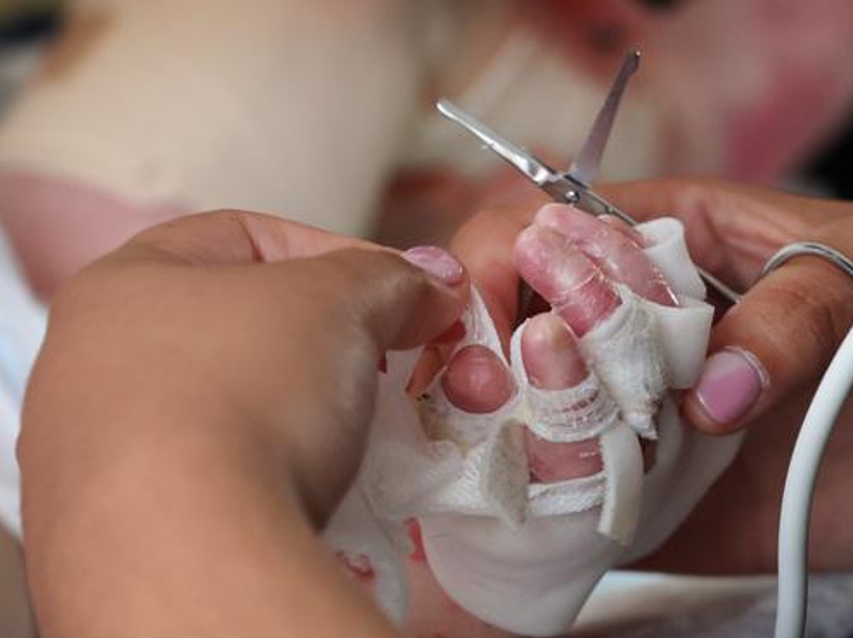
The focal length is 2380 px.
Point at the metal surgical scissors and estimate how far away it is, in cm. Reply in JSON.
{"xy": [580, 165], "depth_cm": 49.7}
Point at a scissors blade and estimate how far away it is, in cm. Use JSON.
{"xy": [602, 123], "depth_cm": 49.1}
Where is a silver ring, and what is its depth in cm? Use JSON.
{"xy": [834, 261], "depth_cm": 49.5}
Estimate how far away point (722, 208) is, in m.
0.533
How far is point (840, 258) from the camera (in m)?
0.495
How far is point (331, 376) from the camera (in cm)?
38.5
